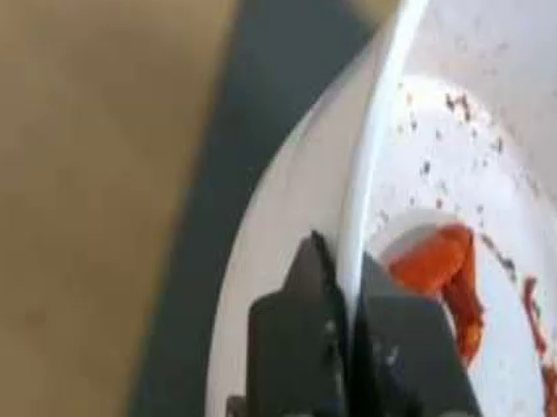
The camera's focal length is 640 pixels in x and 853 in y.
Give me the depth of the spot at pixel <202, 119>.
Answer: 28 cm
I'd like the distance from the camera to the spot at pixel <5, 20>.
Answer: 24 cm
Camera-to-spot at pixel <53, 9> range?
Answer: 26 cm
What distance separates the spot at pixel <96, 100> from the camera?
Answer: 25 cm
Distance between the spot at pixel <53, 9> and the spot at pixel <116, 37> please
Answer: 3 cm
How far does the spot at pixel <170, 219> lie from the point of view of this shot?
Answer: 25 cm
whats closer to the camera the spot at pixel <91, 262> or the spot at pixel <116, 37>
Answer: The spot at pixel <91, 262>
